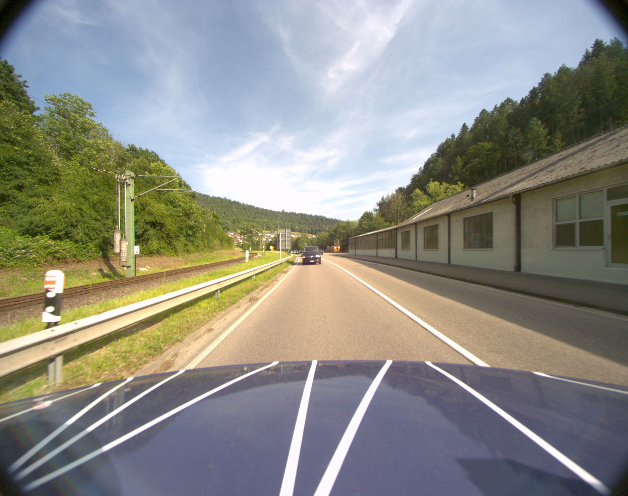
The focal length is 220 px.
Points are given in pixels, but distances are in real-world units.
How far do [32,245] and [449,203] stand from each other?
31.4 meters

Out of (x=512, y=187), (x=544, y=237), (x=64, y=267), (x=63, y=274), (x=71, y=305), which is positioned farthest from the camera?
(x=64, y=267)

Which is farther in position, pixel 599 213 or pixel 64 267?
pixel 64 267

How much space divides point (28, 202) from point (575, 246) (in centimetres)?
3526

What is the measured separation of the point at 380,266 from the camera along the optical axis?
18.7 m

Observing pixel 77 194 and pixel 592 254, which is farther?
pixel 77 194

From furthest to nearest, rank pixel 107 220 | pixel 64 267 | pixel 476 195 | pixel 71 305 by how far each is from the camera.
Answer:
pixel 107 220, pixel 64 267, pixel 476 195, pixel 71 305

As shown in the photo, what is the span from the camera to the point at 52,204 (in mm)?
19245

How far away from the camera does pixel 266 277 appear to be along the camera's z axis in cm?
1252

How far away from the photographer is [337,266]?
1989 centimetres

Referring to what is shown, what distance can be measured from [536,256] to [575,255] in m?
1.47

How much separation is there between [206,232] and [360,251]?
32686 millimetres

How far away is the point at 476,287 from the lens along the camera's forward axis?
8.25 m

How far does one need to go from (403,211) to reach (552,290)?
168 ft

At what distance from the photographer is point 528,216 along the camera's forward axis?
9792 millimetres

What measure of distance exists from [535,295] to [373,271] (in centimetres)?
875

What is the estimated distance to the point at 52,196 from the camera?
64.1 ft

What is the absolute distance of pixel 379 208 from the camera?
71.5 meters

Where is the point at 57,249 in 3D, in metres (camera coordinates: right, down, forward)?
(-18.71, -0.06, 15.98)

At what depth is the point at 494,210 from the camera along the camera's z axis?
1171cm

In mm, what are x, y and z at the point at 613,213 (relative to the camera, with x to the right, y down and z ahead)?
(9484, -1169, 7008)

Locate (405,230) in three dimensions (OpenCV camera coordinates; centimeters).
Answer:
(983, -218, 2391)

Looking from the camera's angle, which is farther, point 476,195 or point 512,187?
point 476,195
